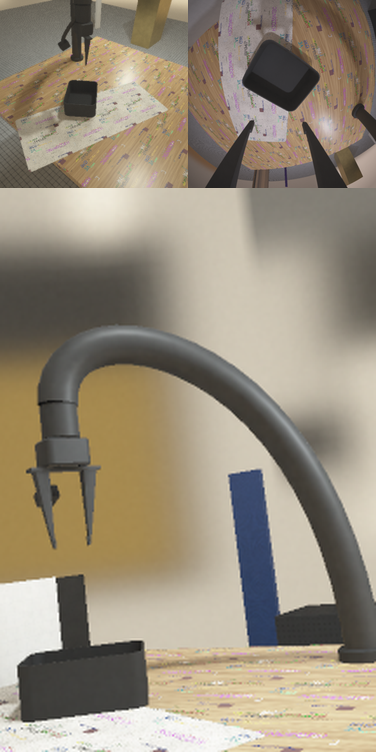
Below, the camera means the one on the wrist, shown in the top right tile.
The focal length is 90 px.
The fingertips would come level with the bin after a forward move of 24 cm.
